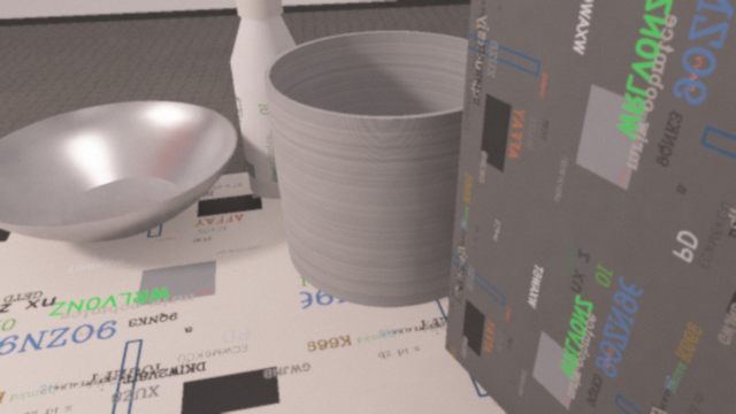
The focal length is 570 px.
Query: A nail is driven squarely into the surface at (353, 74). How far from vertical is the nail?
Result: 90 degrees
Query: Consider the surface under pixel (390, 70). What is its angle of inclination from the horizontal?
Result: 90 degrees
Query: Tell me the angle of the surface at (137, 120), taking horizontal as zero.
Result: 51 degrees
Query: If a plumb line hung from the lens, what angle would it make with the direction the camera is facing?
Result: 57 degrees
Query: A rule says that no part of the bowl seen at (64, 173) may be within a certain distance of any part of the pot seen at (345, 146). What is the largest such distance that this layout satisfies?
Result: 3.9 cm
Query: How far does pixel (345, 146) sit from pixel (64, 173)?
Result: 27.4 cm
